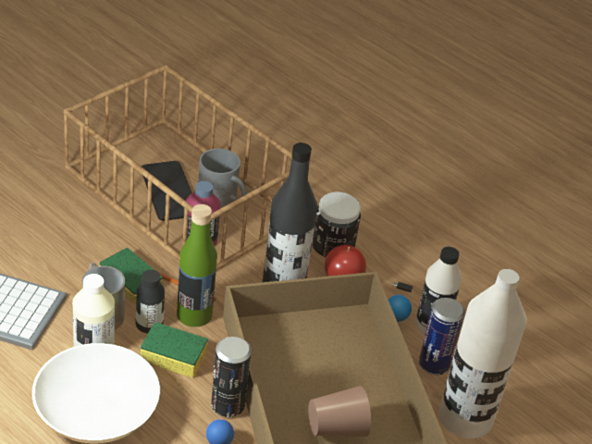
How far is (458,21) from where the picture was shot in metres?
2.83

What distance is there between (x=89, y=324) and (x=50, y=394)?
0.398 ft

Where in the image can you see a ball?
[220, 432]

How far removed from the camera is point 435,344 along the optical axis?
1940 mm

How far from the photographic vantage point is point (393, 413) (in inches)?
75.40

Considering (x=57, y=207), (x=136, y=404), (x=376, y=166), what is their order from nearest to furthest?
(x=136, y=404)
(x=57, y=207)
(x=376, y=166)

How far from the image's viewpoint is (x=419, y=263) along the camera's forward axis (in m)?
2.19

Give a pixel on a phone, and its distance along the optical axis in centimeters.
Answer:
(173, 180), 227.9 centimeters

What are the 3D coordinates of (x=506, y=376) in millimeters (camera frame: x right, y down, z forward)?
(316, 231, 1820)

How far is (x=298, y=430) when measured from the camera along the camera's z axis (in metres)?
1.87

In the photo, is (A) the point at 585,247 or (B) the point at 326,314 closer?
(B) the point at 326,314

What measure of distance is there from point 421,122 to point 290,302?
64.4 centimetres

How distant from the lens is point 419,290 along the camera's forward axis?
2136 millimetres

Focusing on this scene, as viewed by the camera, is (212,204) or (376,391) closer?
(376,391)

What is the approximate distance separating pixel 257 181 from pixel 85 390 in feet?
1.99

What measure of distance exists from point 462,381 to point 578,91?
1059 millimetres

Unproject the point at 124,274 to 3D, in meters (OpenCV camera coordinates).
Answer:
(-0.290, 0.088, 2.049)

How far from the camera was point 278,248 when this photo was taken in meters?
2.01

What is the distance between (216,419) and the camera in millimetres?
1872
